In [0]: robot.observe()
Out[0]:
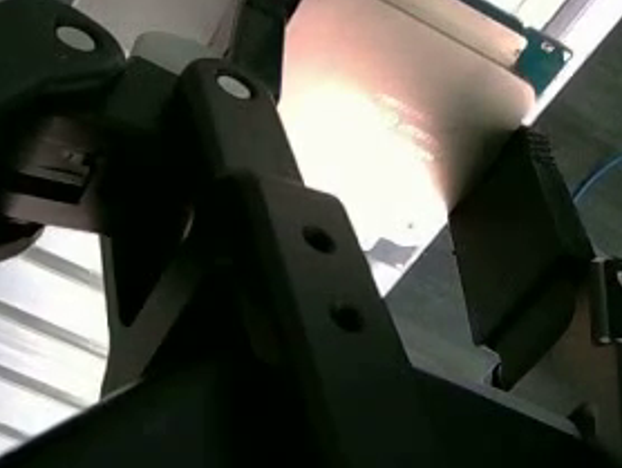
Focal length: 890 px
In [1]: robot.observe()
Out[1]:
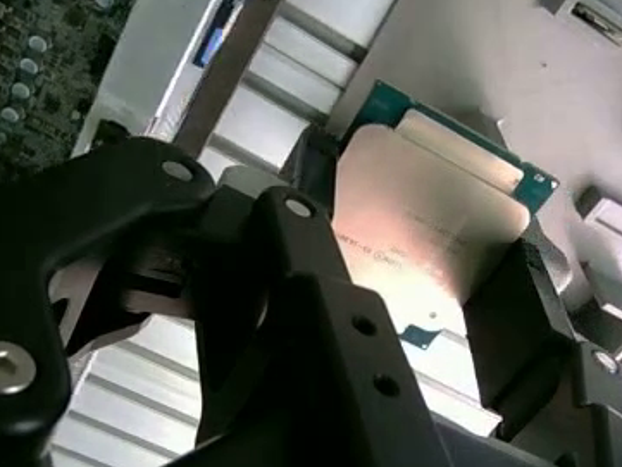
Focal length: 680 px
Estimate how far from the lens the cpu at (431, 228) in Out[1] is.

Approximately 14.6 centimetres.

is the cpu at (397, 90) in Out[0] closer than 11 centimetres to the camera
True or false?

False.

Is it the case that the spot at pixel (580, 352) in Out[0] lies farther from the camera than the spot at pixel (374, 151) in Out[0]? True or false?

False.

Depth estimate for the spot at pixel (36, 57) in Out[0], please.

That's 10.0 centimetres.

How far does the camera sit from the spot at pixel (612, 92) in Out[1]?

Its depth is about 33.8 centimetres.

